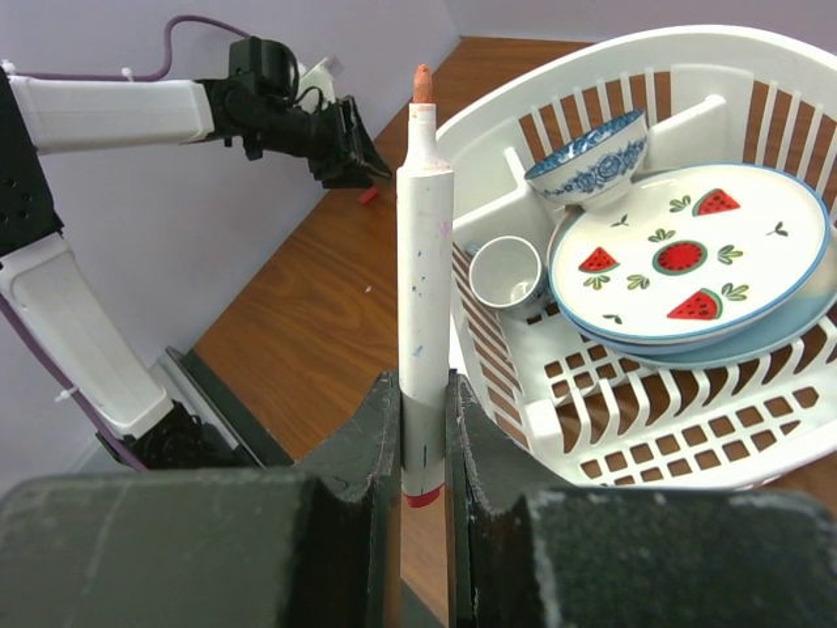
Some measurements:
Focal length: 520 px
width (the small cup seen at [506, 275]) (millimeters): 66
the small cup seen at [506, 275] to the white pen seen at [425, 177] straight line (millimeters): 392
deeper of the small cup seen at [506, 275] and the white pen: small cup
